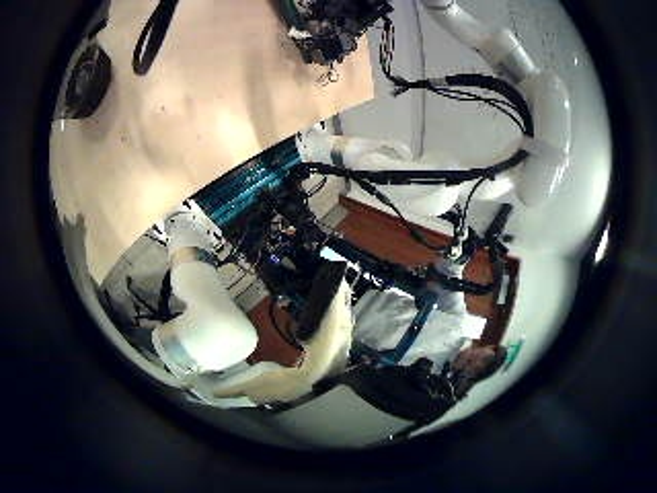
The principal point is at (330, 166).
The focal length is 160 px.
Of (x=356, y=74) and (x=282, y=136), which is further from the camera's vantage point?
(x=356, y=74)

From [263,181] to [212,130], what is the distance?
212mm

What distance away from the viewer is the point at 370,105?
1208 mm

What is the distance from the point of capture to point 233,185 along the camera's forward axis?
0.363m

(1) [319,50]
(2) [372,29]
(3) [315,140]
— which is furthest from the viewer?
(2) [372,29]

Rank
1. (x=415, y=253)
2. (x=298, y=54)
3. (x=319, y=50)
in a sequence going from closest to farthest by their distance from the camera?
(x=319, y=50) < (x=298, y=54) < (x=415, y=253)

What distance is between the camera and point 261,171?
0.418 m

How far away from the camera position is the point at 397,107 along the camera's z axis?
3.512 ft

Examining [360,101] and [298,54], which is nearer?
[298,54]

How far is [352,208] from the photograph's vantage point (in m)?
1.867

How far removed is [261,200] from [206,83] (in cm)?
33.6

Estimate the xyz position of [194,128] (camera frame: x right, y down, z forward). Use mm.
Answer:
(-261, -73, 229)

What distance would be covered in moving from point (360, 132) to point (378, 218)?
3.086 ft

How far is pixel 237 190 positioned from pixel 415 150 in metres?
1.231

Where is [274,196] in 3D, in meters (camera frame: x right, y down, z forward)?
(-0.179, 0.093, 0.469)

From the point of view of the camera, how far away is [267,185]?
44.5cm

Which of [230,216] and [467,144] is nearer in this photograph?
[230,216]

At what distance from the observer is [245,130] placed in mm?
312

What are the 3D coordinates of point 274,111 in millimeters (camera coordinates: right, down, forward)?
(-138, -133, 353)

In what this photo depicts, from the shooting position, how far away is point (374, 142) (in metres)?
0.374

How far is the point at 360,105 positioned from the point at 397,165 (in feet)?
3.699

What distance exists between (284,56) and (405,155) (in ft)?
1.241

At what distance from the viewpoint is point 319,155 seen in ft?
1.525
